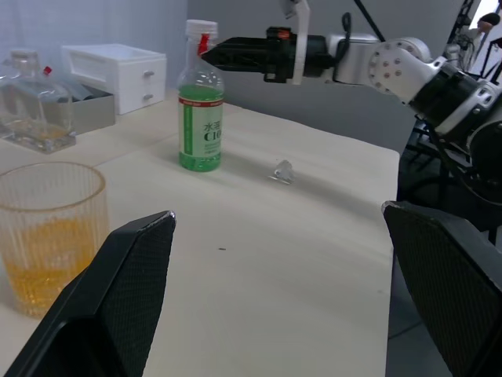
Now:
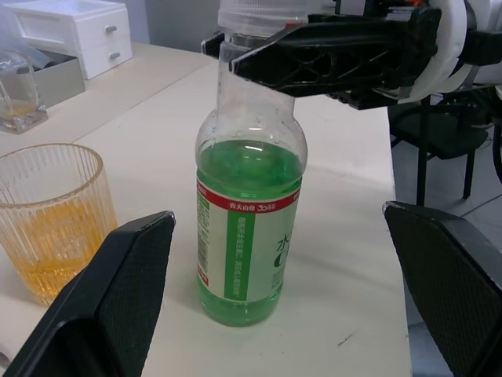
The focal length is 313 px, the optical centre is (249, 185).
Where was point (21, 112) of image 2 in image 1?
[53, 135]
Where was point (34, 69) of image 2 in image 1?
[73, 100]
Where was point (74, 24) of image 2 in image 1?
[117, 67]
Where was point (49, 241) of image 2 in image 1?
[40, 249]
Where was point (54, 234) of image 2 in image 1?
[46, 243]
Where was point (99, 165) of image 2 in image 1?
[101, 185]
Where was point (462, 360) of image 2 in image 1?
on the gripper
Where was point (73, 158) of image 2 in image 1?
[81, 177]
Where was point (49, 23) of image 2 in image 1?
[96, 64]
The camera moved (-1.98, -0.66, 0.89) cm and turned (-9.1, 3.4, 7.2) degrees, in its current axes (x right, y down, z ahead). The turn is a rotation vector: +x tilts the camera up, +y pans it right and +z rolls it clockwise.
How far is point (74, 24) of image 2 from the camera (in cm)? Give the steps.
Same point in image 1: (117, 67)
Lens distortion: small
Corrected for the turn = (117, 67) rotated by (9.1, -3.4, -7.2) degrees = (65, 23)
Shift in x = 65 - 74 = -9 px, too small to triangulate
Depth by eye ≈ 51.1 cm
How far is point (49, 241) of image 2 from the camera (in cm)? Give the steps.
Same point in image 1: (40, 249)
Lens distortion: small
Corrected for the turn = (40, 249) rotated by (9.1, -3.4, -7.2) degrees = (25, 227)
Shift in x = 25 - 49 = -24 px
Pixels from centre = 25 - 249 = -224 px
Depth = (focal length · move right - pixels from centre · move ahead) / shift = (313 · (-1.98) - (-224) · 0.89) / (-24) = (-619.74 - (-199.36)) / (-24) = -420.38 / (-24) = 17.5 cm
